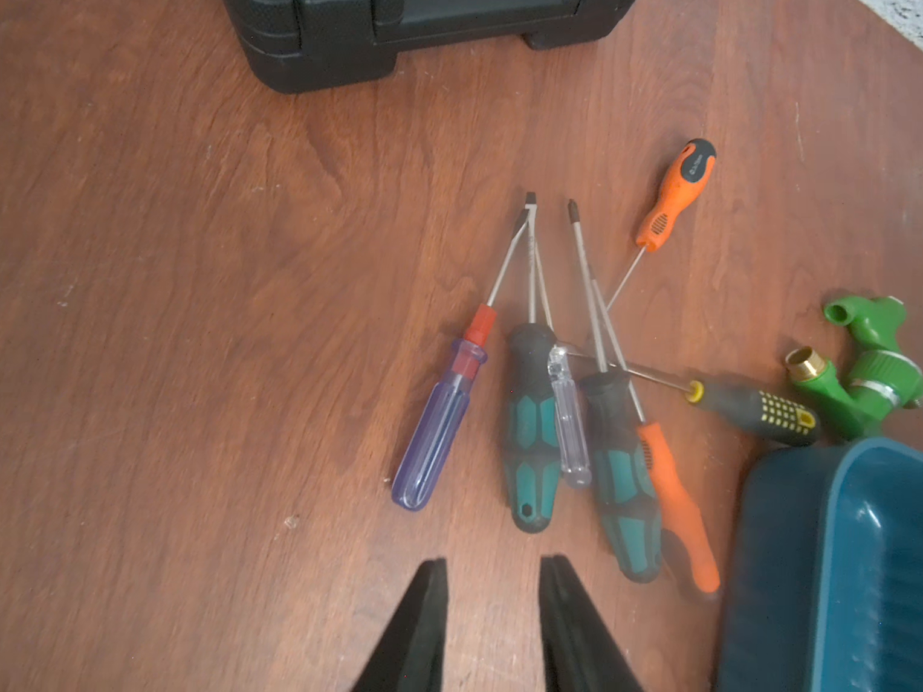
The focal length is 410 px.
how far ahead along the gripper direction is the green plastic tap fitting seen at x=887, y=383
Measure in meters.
0.193 meters

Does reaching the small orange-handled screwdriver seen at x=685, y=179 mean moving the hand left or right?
right

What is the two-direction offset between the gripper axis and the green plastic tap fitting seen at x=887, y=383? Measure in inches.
right 11.4 inches and down 3.1 inches

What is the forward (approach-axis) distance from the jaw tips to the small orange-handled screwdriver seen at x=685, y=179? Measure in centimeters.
22.5 centimeters

